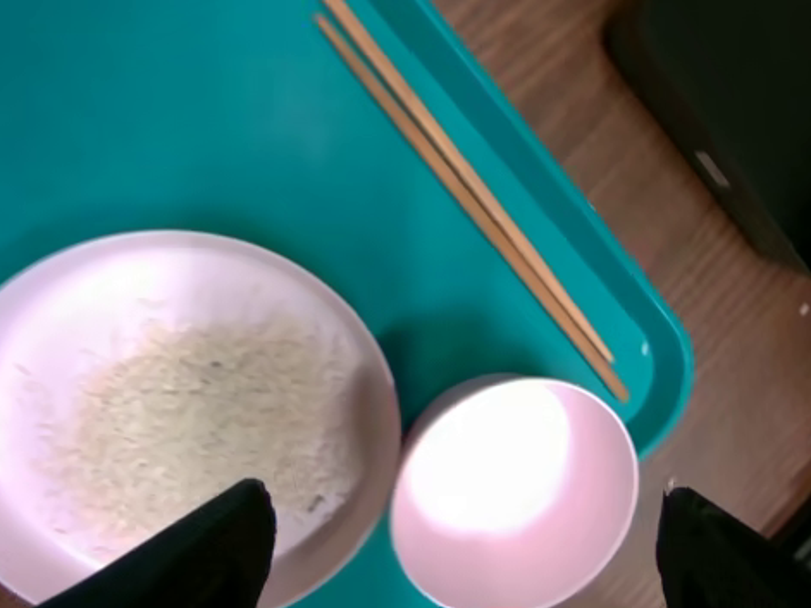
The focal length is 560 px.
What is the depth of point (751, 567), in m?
0.068
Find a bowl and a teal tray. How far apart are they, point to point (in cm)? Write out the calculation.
Bowl: pixel (508, 491), depth ≈ 29.3 cm
Teal tray: pixel (121, 119), depth ≈ 23.0 cm
Offset in the image plane ≈ 24.0 cm
Depth offset = 29.3 − 23.0 = 6.3 cm
Distance = √(offset in the image plane² + depth offset²) = √(24.0² + 6.3²) = 24.8 cm
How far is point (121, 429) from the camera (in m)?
0.246
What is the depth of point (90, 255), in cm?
22.4
